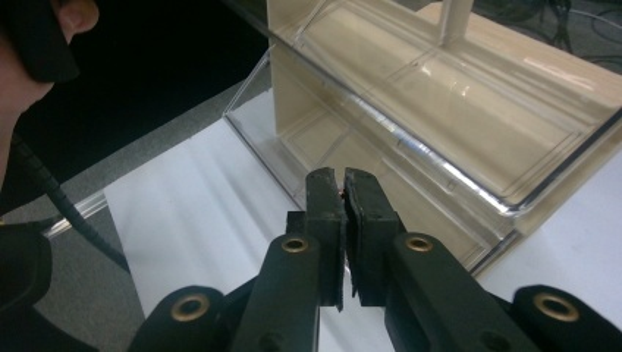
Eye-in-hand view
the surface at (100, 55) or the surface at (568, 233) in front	The surface at (568, 233).
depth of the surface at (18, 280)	29 cm.
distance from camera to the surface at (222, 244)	33 cm.
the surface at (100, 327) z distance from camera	96 cm.
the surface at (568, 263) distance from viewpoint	26 cm.
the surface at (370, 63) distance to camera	26 cm.
